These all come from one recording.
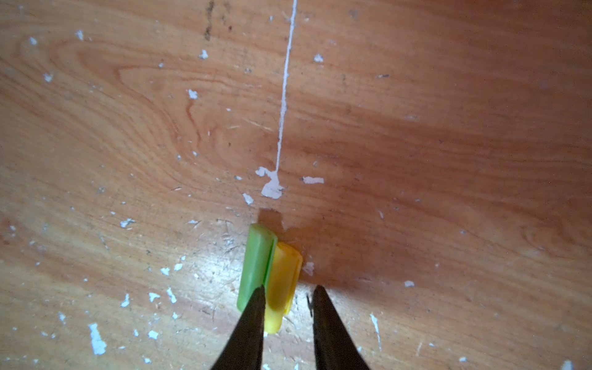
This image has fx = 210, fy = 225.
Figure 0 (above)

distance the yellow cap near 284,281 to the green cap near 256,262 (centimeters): 1.6
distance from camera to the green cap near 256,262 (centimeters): 9.9
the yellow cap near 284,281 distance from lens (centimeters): 9.9
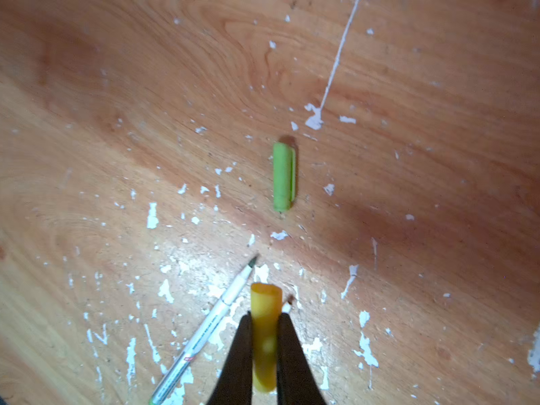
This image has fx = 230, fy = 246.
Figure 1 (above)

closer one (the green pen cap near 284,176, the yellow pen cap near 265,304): yellow pen cap
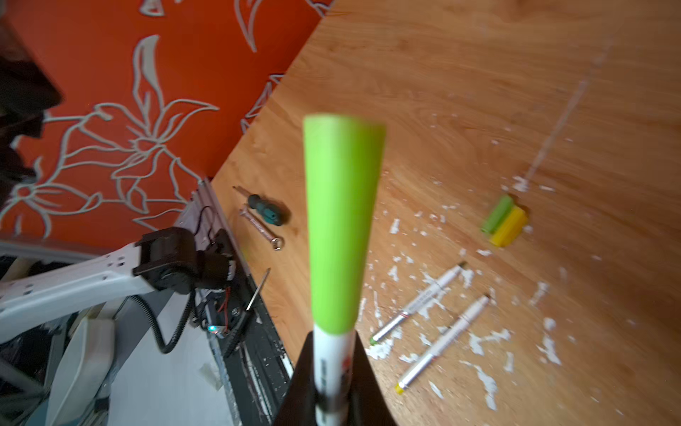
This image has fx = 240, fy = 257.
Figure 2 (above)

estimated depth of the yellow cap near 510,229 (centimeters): 23.8
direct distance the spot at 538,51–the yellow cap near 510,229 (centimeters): 21.3
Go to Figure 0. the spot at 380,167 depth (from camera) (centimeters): 9.9
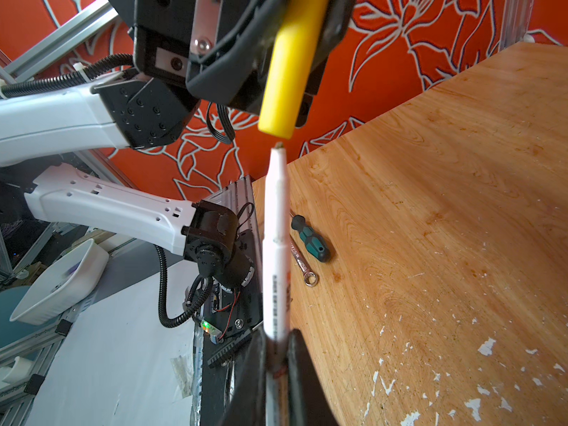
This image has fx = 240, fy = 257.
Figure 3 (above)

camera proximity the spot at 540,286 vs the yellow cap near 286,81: yellow cap near 286,81
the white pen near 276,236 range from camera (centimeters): 8.1
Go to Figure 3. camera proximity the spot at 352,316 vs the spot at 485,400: spot at 485,400
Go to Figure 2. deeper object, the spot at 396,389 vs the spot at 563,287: spot at 396,389
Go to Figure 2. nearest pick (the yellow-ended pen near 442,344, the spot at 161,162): yellow-ended pen near 442,344
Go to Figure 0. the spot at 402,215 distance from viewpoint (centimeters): 10.1
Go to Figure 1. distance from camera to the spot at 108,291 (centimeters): 19.0
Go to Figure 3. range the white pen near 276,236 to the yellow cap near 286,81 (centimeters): 4.4
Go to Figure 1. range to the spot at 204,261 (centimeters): 17.1
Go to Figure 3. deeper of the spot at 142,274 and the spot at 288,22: spot at 142,274
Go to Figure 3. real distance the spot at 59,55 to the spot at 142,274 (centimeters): 45.1
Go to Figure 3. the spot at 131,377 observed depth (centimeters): 40.3
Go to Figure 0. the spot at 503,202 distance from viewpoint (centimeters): 9.6
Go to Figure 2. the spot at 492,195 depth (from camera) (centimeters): 26.4
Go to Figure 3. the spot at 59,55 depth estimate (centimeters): 42.8
